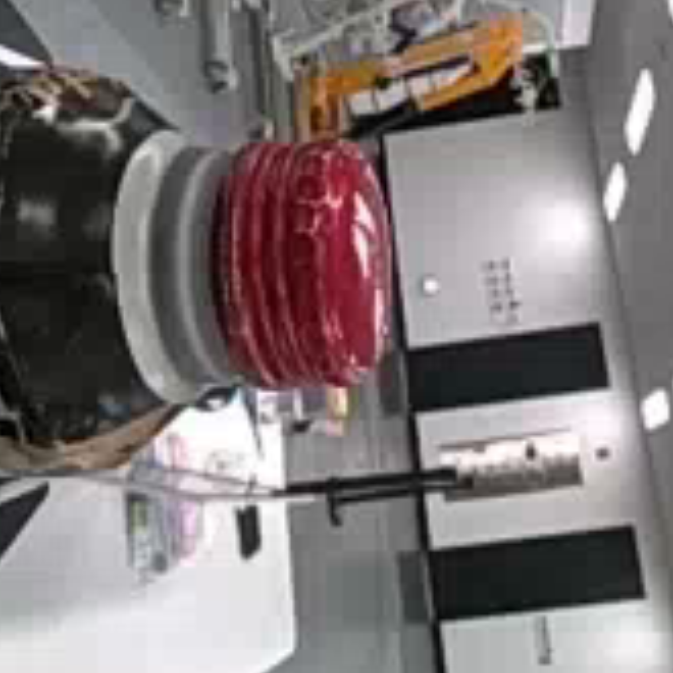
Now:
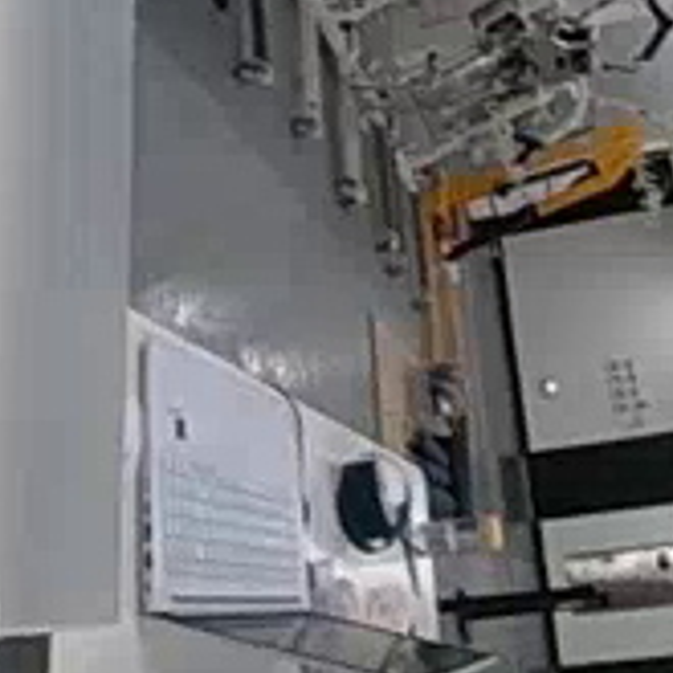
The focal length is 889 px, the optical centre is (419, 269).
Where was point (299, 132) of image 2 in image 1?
[164, 10]
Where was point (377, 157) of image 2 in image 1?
[250, 41]
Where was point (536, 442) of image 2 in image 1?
[414, 339]
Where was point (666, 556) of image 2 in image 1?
[534, 446]
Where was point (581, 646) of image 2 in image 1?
[450, 530]
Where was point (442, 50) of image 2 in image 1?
out of view
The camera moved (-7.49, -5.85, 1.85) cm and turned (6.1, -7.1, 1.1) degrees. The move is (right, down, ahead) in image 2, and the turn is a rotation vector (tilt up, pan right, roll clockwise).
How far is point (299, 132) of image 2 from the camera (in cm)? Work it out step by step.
Match in image 1: (164, 10)
Lens distortion: small
With the camera's turn undone = (164, 10) rotated by (-6.1, 7.1, -1.1) degrees = (281, 119)
Parallax in x = 281 - 299 = -18 px
Pixels from centre = 281 - 419 = -138 px
Depth = (focal length · move right - pixels from centre · move ahead) / parallax = (889 · (-7.49) - (-138) · 1.85) / (-18) = (-6658.61 - (-255.3)) / (-18) = -6403.31 / (-18) = 355.7 cm
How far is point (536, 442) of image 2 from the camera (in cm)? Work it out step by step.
Match in image 1: (414, 339)
Lens distortion: small
With the camera's turn undone = (414, 339) rotated by (-6.1, 7.1, -1.1) degrees = (528, 435)
Parallax in x = 528 - 536 = -8 px, too small to triangulate
Depth by eye ≈ 653.3 cm
